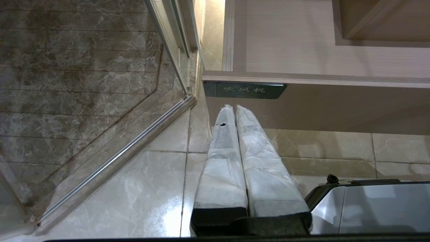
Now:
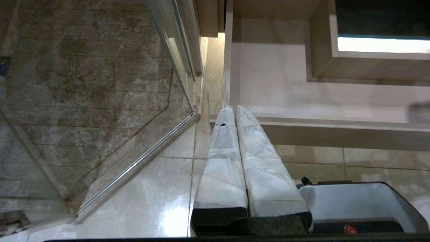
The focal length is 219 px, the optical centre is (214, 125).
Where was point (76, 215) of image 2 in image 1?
[38, 224]
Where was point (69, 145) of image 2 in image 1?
[34, 137]
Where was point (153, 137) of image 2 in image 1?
[137, 125]
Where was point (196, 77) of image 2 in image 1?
[190, 53]
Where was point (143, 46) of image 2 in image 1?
[127, 19]
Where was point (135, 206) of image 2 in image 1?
[115, 212]
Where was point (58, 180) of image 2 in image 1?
[19, 180]
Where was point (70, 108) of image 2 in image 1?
[36, 91]
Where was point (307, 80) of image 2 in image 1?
[337, 43]
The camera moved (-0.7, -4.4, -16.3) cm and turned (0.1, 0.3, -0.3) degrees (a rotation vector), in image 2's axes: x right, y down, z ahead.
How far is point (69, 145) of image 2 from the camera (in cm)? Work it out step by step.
Same point in image 1: (34, 137)
Lens distortion: small
Without the rotation = (34, 137) rotated by (-0.1, -0.3, 0.3) degrees = (32, 136)
Disparity in x = 32 - 69 = -37 px
Pixels from centre = 32 - 214 = -182 px
Depth = (focal length * move right - pixels from centre * move ahead) / disparity = (219 * (-0.7) - (-182) * (-16.3)) / (-37) = (-153.3 - 2966.6) / (-37) = -3119.9 / (-37) = 84.3 cm
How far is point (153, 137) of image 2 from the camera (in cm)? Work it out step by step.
Same point in image 1: (137, 125)
Lens distortion: small
Without the rotation = (137, 125) rotated by (-0.1, -0.3, 0.3) degrees = (136, 125)
Disparity in x = 136 - 153 = -17 px
Pixels from centre = 136 - 214 = -78 px
Depth = (focal length * move right - pixels from centre * move ahead) / disparity = (219 * (-0.7) - (-78) * (-16.3)) / (-17) = (-153.3 - 1271.4) / (-17) = -1424.7 / (-17) = 83.8 cm
